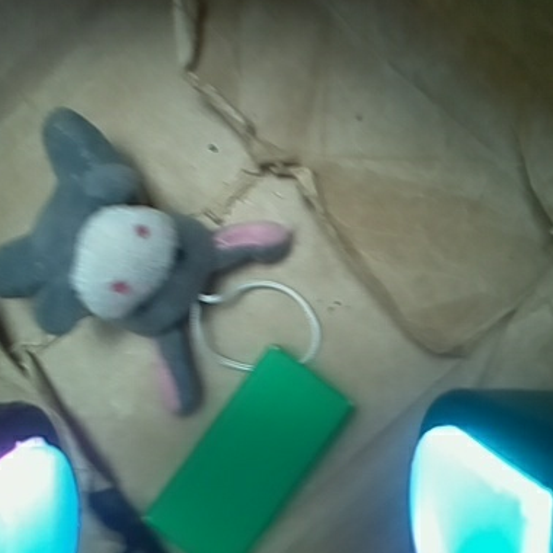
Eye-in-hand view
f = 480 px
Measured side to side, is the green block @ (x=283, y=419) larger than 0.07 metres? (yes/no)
no

